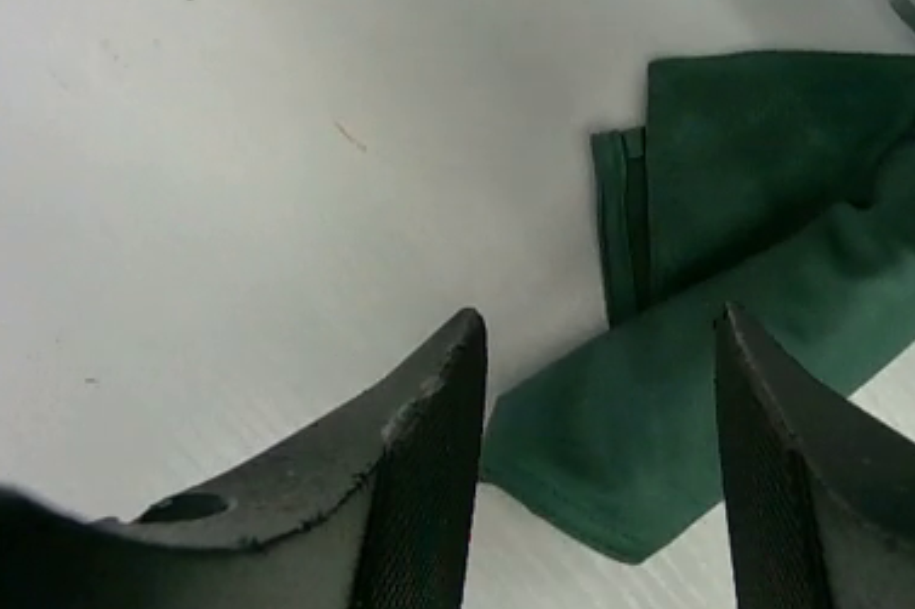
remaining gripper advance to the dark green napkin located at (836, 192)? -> 90 mm
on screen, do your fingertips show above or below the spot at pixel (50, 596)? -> above
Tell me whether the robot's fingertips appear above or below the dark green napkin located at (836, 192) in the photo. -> below
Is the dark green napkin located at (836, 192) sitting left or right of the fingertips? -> right
